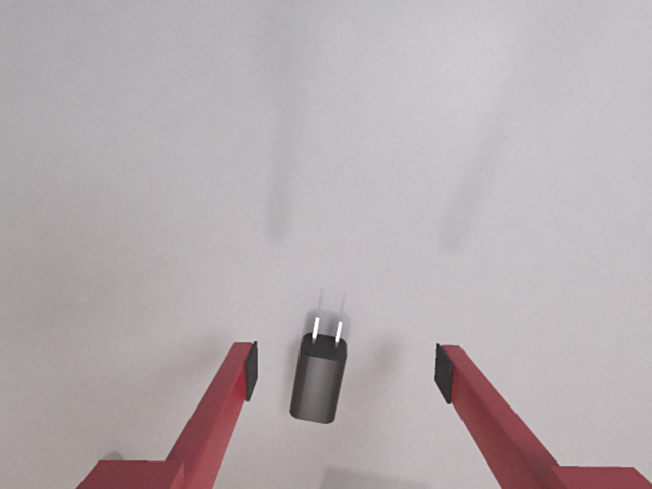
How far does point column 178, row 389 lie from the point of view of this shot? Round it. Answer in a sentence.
Point column 178, row 389 appears at a camera distance of 24 cm.
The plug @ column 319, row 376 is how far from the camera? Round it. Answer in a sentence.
The camera sees the plug @ column 319, row 376 at a depth of 21 cm.
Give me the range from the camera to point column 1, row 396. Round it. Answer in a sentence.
Along the camera's viewing axis, point column 1, row 396 is 25 cm out.
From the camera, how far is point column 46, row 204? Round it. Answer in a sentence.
In camera coordinates, point column 46, row 204 has a depth of 21 cm.
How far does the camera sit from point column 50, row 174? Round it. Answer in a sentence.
The distance from the camera to point column 50, row 174 is 21 cm.
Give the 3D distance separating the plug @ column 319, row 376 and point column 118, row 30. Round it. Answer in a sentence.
The actual distance between the plug @ column 319, row 376 and point column 118, row 30 is close to 20 cm.
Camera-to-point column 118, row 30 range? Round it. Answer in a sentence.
Seen from the camera, point column 118, row 30 lies at a depth of 19 cm.
